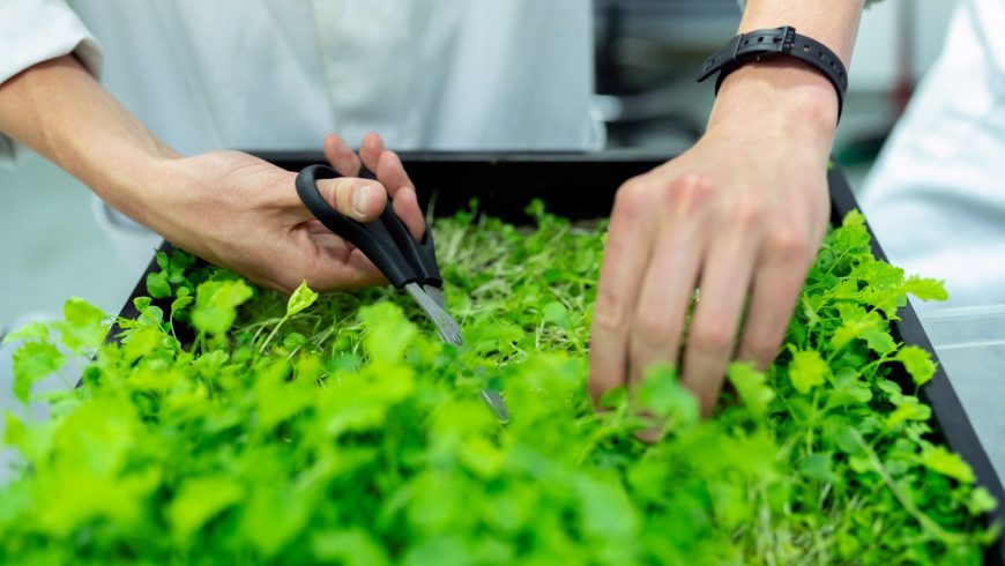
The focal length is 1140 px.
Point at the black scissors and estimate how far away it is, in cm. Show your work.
Location: (394, 258)
Edges: (311, 165), (507, 419)
Span in the image = √((507 − 311)² + (419 − 165)²) = 321 px
Physical span ≈ 16.6 cm
Distance from the camera = focal length × physical span ÷ span in the image = 1140 × 16.6 ÷ 321 = 59.0 cm
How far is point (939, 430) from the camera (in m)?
0.510
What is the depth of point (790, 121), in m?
0.536
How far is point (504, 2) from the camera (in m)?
0.766
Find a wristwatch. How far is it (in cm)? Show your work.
Location: (776, 49)
Edges: (709, 57), (843, 65)
Span in the image = √((843 − 709)² + (65 − 57)²) = 134 px
Physical span ≈ 6.7 cm
Distance from the camera = focal length × physical span ÷ span in the image = 1140 × 6.7 ÷ 134 = 57.0 cm
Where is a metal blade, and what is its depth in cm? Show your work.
Location: (453, 337)
Edges: (417, 283), (507, 422)
Span in the image = √((507 − 417)² + (422 − 283)²) = 166 px
Physical span ≈ 8.4 cm
Distance from the camera = focal length × physical span ÷ span in the image = 1140 × 8.4 ÷ 166 = 57.7 cm
